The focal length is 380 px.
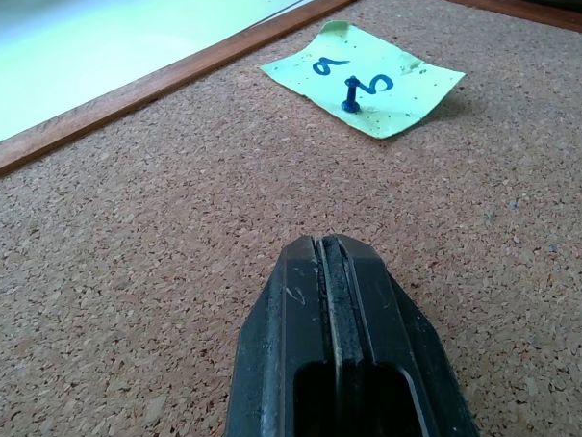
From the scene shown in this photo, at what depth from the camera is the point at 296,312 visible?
0.066m

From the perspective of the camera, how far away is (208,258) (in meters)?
0.112

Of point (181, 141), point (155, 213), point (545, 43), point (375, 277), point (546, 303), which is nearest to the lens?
point (375, 277)

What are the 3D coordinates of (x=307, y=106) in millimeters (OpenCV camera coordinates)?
(7, -48, 163)

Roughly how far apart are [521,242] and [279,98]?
11.0cm

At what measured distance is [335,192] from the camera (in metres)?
0.128

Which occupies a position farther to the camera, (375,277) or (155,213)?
(155,213)

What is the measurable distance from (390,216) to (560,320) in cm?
5.2

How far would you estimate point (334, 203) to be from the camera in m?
0.125

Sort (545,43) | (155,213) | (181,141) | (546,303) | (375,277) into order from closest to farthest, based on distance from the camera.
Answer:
(375,277) < (546,303) < (155,213) < (181,141) < (545,43)

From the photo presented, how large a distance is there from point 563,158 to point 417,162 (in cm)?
5.2

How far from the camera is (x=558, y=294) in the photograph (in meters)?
0.100

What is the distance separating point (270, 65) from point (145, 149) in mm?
79

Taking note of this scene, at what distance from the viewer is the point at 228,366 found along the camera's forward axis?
0.297 feet

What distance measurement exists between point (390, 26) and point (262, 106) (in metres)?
0.103

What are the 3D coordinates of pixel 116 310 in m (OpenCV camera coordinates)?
(-0.047, 0.025, 0.101)

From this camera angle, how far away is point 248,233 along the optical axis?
0.386 ft

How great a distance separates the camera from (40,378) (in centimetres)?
9.0

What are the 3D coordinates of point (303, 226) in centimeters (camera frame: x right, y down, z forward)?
(0.4, 0.3, 11.9)

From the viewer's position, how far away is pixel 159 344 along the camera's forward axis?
0.095m

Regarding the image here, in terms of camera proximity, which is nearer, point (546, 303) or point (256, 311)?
point (256, 311)

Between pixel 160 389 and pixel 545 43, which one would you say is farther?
pixel 545 43
